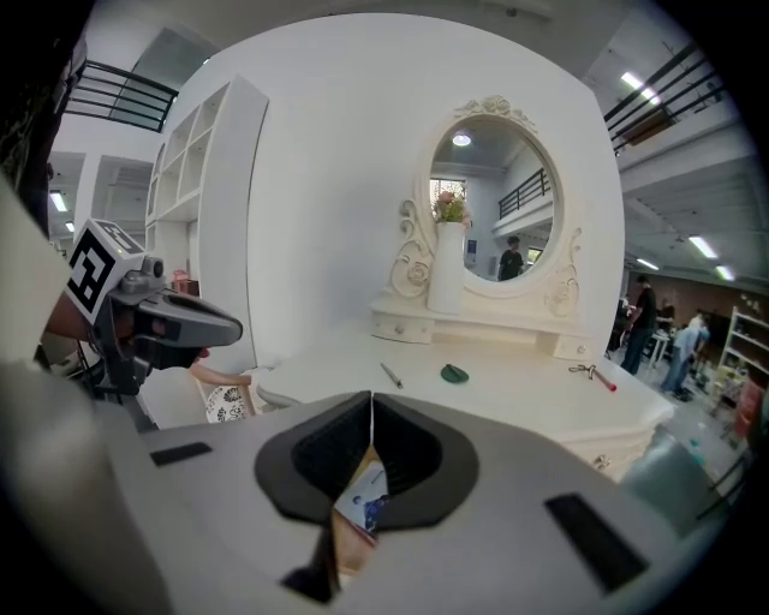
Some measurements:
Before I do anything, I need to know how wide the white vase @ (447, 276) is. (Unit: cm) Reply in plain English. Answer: The estimated width of the white vase @ (447, 276) is 7.9 centimetres.
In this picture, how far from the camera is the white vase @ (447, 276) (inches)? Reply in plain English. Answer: The distance between the lens and the white vase @ (447, 276) is 17.9 inches.
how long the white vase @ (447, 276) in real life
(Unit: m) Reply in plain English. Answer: Physically, the white vase @ (447, 276) is about 0.238 metres in length.
